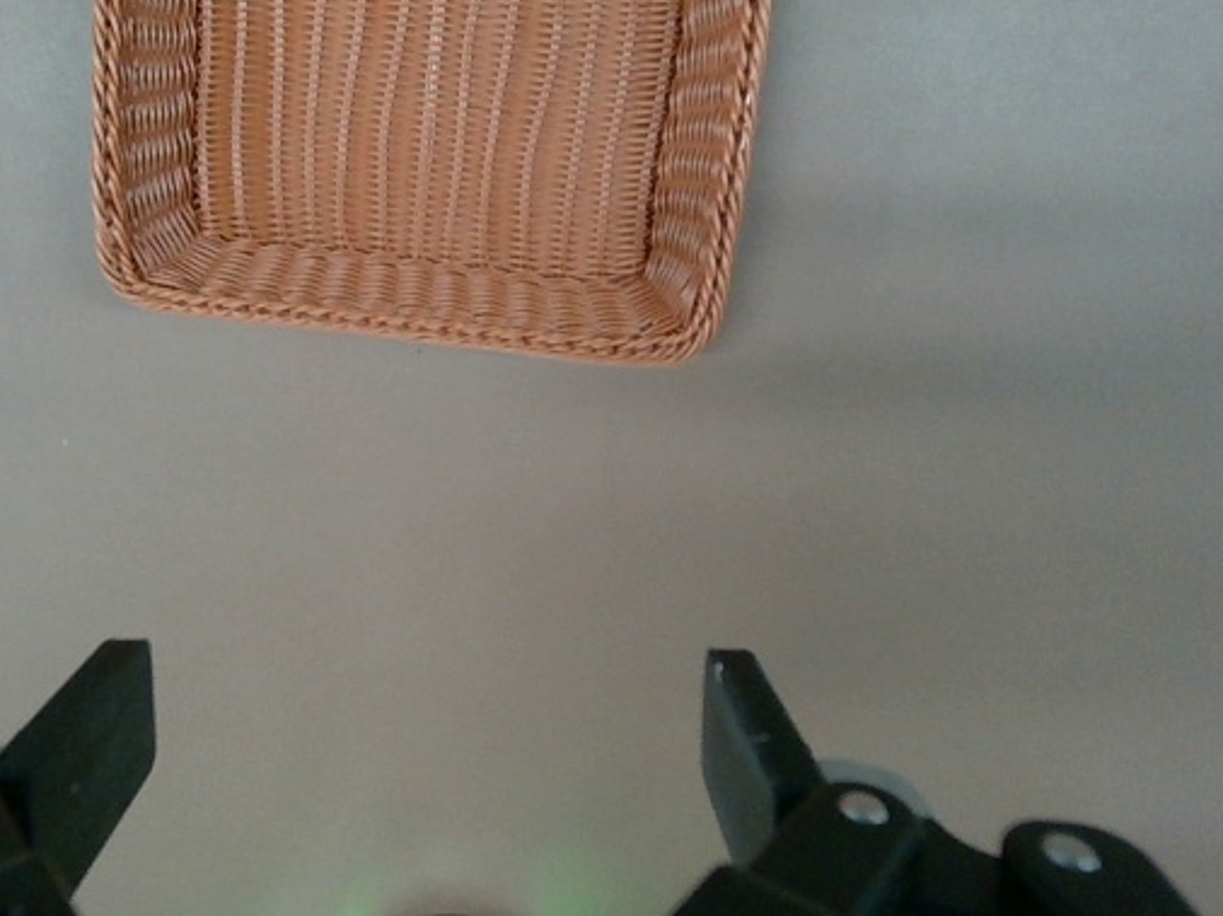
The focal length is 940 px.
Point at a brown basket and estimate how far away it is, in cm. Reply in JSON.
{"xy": [419, 95], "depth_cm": 54.2}
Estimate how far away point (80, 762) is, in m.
0.124
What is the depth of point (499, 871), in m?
0.665
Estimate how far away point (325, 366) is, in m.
0.584
